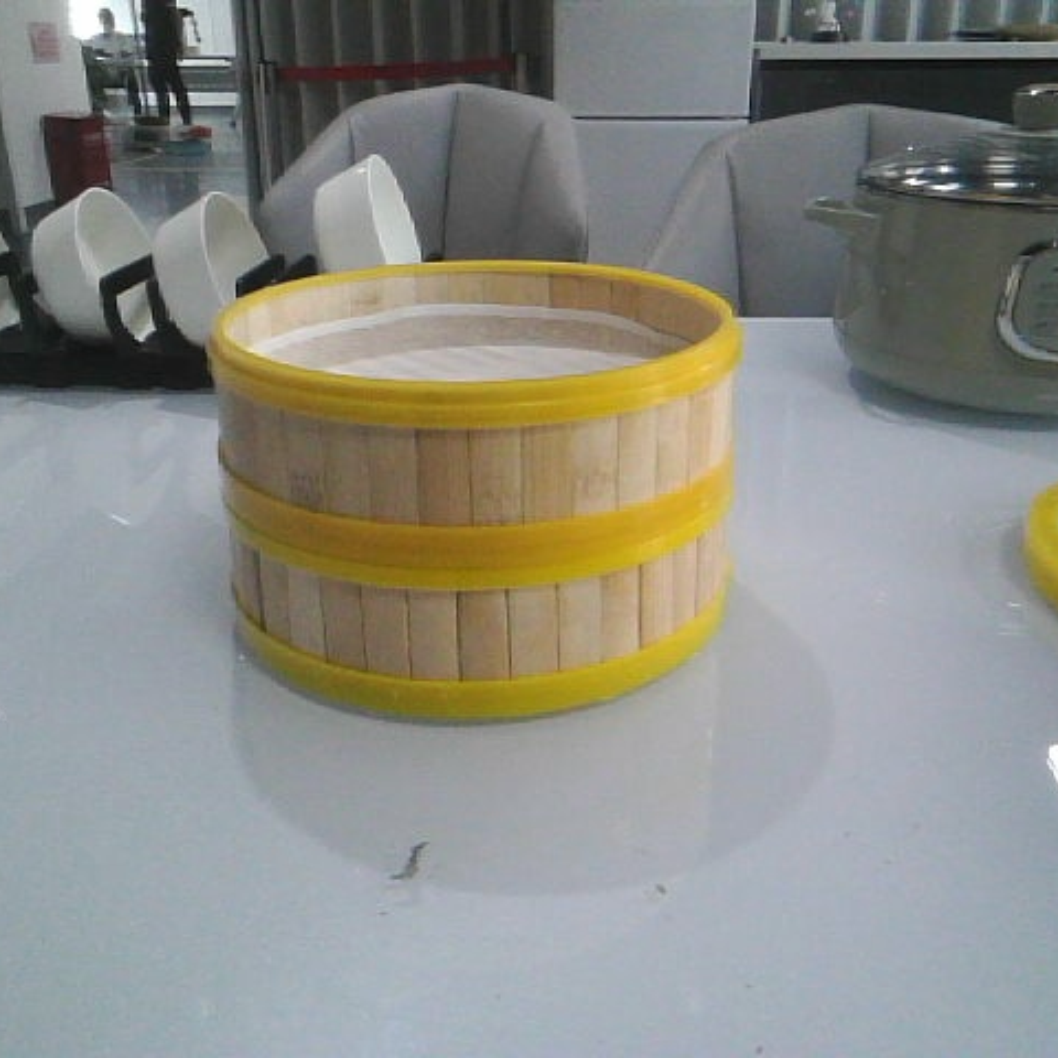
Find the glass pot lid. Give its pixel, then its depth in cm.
(1050, 153), 69.9 cm
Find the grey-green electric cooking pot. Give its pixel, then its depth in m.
(973, 309), 0.659 m
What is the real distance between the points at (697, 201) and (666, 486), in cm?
74.9
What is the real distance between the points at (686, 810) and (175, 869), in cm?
16.4
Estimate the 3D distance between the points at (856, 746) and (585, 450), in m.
0.145
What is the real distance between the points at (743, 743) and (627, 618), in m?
0.062
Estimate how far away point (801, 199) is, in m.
1.092
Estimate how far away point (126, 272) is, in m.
0.850
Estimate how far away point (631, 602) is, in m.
0.405
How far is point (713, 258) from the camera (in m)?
1.058
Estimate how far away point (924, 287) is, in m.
0.676
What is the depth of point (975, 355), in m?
0.666
